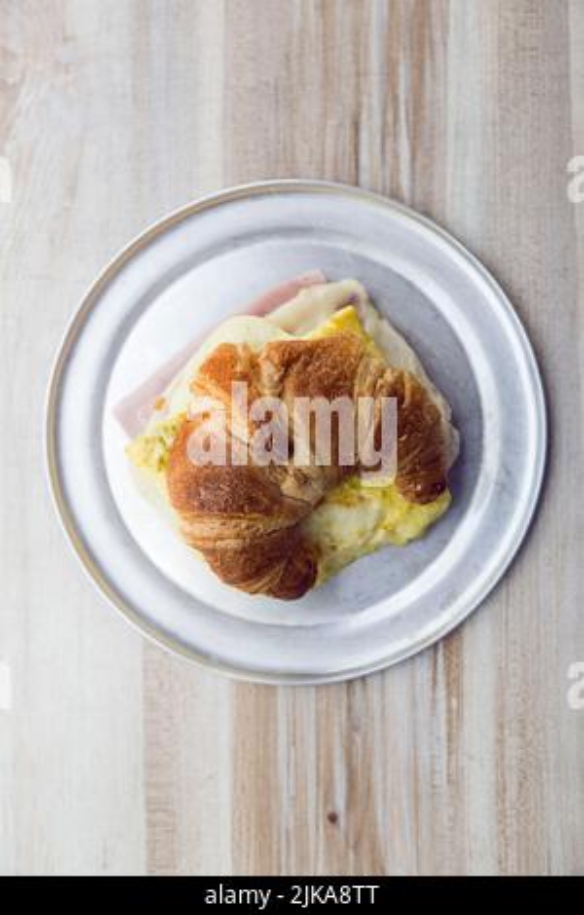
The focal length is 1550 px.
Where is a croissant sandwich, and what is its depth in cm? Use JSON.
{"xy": [277, 442], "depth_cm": 73.9}
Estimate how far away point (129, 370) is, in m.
0.803
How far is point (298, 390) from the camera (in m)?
0.740
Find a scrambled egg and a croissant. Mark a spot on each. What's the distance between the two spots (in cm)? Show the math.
Scrambled egg: pixel (345, 505), depth ≈ 76.5 cm
Croissant: pixel (291, 491), depth ≈ 73.8 cm
Offset in the image plane ≈ 2.8 cm
Depth offset = 76.5 - 73.8 = 2.7 cm
Distance = √(offset in the image plane² + depth offset²) = √(2.8² + 2.7²) = 3.9 cm
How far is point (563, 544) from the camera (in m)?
0.807
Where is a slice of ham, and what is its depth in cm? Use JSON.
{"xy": [166, 372], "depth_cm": 79.6}
